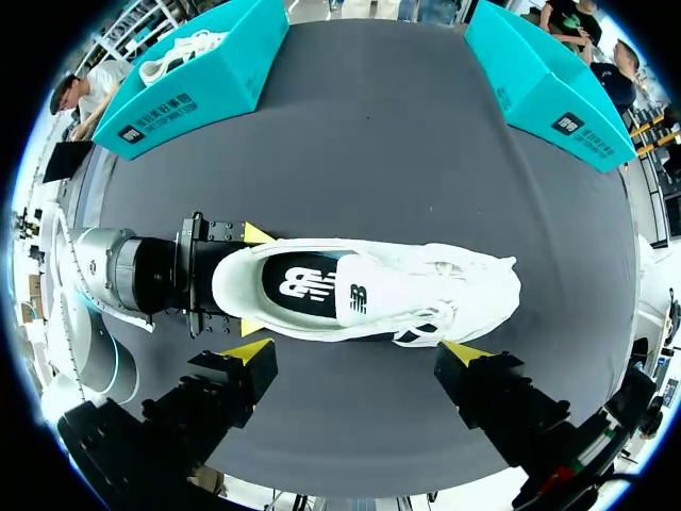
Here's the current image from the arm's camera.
Does the tongue near (361, 301) or the black insole near (303, 285) sit farther from the camera?
black insole

How far off is the spot at (271, 121) from whoever took this picture in centimetres?
25.7

Estimate the camera's range to the spot at (350, 205). Use centimetres.
25.0

Is the distance from the camera to the spot at (500, 268) smaller than the distance from the camera to the spot at (268, 98)?
yes

what is distance between the black insole near (303, 285) and the tongue near (361, 301)
Use centimetres.
7.1

Report the point-to-point distance between the spot at (429, 172) and the spot at (434, 264). Use centimetres.
14.4

How far back from the lens is the spot at (429, 172) in centimetres?
25.1

How far does the spot at (407, 356) lie from the point of view of this shot in centimetres?
24.1

